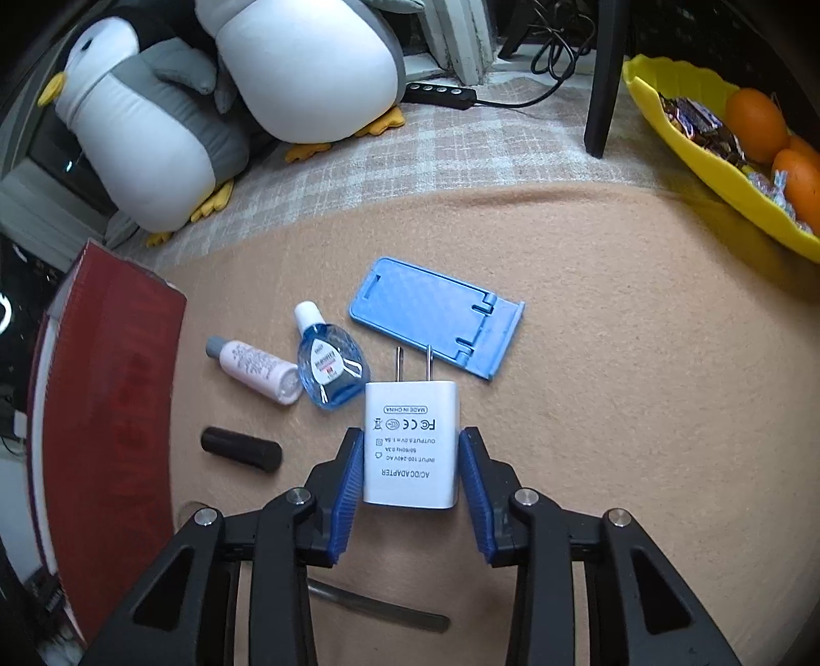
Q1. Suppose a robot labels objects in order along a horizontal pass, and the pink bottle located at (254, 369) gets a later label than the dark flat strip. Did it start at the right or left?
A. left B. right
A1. B. right

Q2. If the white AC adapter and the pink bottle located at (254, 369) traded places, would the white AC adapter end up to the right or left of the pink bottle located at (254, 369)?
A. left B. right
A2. A. left

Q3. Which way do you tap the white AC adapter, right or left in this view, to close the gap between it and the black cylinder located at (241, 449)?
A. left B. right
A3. A. left

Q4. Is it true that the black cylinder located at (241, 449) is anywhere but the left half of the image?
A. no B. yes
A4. A. no

